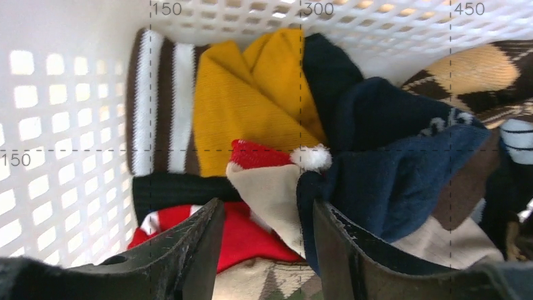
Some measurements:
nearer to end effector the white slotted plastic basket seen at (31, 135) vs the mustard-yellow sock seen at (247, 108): mustard-yellow sock
